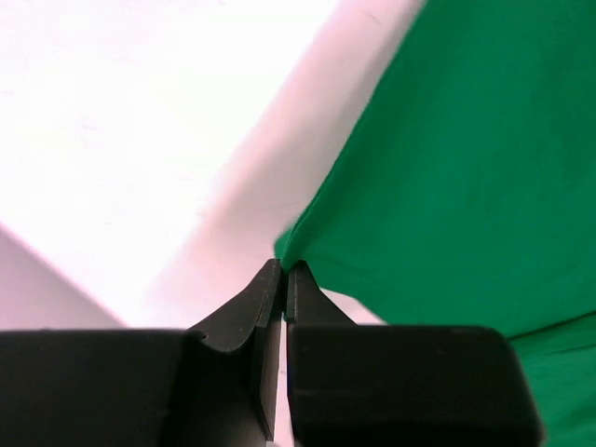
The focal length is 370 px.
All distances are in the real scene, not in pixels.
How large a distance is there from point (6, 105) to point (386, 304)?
0.301 meters

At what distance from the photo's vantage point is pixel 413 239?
0.203 metres

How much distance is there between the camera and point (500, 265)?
0.197 metres

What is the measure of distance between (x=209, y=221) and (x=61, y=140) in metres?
0.124

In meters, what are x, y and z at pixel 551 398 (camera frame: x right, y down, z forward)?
(0.163, 0.110, 0.233)

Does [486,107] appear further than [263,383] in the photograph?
Yes

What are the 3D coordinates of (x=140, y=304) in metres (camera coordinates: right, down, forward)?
(-0.145, 0.068, 0.327)

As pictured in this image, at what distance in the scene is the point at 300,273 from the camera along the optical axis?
0.124 m

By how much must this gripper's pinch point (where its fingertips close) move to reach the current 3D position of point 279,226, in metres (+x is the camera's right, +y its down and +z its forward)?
(-0.008, -0.018, 0.086)

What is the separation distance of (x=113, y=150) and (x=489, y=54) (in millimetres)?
231

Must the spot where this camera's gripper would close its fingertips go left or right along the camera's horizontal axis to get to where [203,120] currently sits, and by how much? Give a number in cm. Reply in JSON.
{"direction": "left", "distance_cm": 5.2}

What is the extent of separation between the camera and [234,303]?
0.098 metres

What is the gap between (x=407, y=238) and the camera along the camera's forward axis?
0.203 metres

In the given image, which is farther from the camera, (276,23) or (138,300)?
(138,300)

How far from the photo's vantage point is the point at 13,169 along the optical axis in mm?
293

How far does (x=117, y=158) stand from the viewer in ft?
0.824

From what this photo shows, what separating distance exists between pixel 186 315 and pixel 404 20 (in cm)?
27.0

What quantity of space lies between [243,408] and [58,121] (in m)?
0.268

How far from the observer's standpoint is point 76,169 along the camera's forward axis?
270 mm

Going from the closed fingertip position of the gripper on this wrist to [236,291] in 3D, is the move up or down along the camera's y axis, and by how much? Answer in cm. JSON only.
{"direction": "down", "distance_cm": 3.2}

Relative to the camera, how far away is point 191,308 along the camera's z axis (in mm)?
307

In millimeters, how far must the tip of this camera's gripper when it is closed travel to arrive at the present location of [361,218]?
70

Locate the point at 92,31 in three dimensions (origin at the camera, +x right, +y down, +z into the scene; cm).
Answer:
(-12.1, -11.5, 20.9)

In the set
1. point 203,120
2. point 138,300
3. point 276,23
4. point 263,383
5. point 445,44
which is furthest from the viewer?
point 138,300

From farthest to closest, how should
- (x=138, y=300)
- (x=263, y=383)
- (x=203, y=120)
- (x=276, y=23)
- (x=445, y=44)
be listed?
1. (x=138, y=300)
2. (x=203, y=120)
3. (x=276, y=23)
4. (x=445, y=44)
5. (x=263, y=383)

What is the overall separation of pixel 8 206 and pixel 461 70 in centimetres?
37.1
